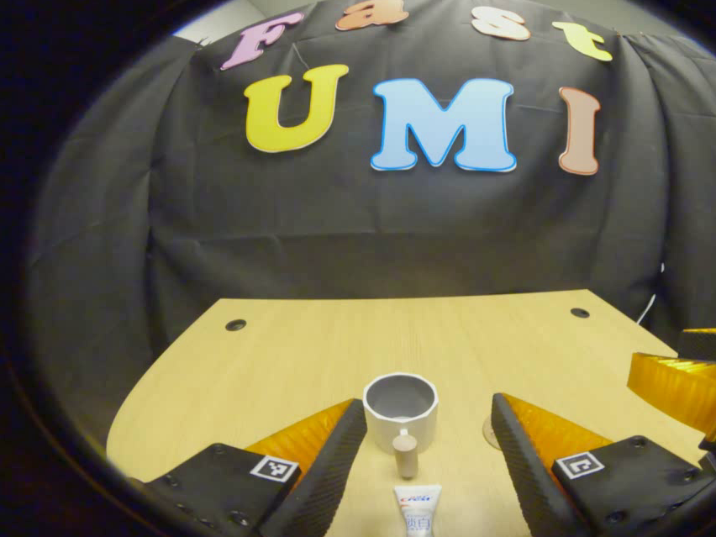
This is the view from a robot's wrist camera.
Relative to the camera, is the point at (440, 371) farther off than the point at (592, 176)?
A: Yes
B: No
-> B
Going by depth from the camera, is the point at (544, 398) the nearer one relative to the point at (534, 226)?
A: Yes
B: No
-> A
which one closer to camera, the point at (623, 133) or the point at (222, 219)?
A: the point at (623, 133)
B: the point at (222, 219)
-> A
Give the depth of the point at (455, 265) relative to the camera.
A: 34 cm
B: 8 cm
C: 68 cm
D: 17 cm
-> C
